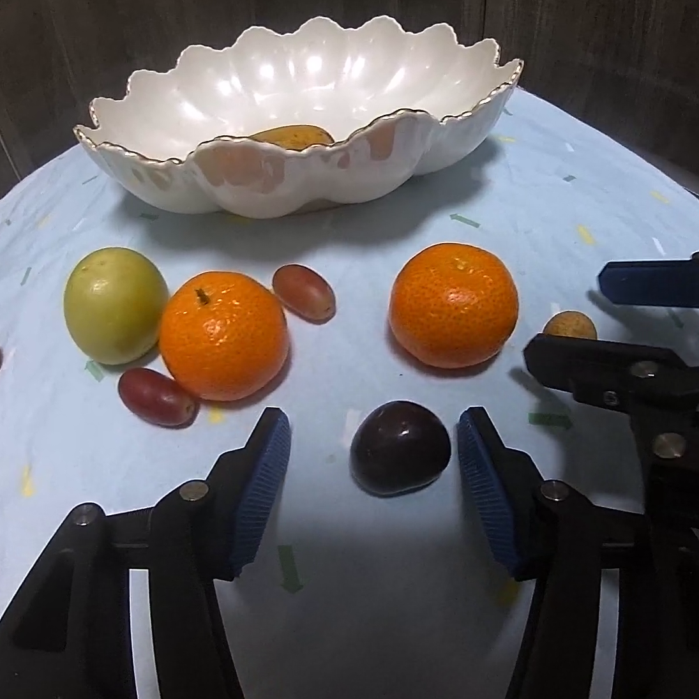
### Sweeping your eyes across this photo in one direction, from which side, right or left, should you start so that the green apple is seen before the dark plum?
Left.

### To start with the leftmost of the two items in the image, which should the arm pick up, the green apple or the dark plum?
The green apple.

